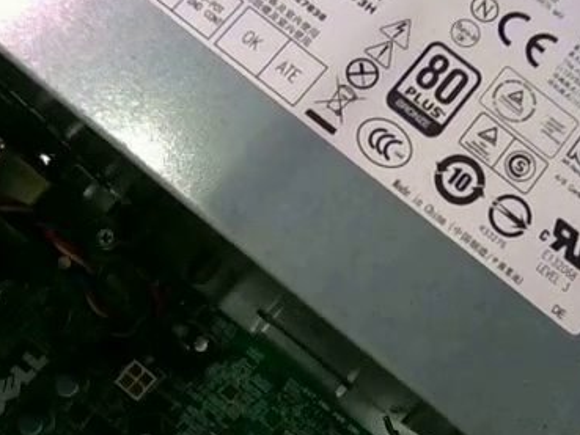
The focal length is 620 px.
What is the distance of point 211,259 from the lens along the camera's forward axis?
22.6cm

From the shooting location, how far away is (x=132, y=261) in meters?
0.222

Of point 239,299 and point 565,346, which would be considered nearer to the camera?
point 565,346

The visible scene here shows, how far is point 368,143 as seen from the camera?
3.26 inches

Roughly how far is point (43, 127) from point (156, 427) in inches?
4.08

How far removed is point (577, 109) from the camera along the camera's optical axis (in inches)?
3.32

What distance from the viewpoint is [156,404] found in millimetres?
211

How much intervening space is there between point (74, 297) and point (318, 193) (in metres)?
0.160

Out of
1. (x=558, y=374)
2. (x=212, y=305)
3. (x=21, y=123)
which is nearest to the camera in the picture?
(x=558, y=374)

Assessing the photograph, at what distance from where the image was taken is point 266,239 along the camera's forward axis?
80 mm

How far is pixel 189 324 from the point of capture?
217mm

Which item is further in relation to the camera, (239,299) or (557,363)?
(239,299)

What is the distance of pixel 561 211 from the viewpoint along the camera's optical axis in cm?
8.1

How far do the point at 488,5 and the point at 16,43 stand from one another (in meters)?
0.064

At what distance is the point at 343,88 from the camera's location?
8.5cm

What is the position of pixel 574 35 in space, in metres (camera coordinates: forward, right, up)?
(0.087, 0.040, 0.026)

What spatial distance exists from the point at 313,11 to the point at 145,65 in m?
0.024

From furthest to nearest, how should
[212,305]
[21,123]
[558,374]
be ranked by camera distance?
1. [212,305]
2. [21,123]
3. [558,374]

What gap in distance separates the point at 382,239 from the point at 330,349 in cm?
14.7

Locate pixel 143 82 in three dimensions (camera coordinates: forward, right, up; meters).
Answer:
(0.085, -0.019, 0.017)

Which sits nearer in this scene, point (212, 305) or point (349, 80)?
point (349, 80)

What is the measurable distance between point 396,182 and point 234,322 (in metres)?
0.148

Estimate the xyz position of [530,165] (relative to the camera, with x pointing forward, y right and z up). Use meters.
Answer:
(0.082, 0.033, 0.007)
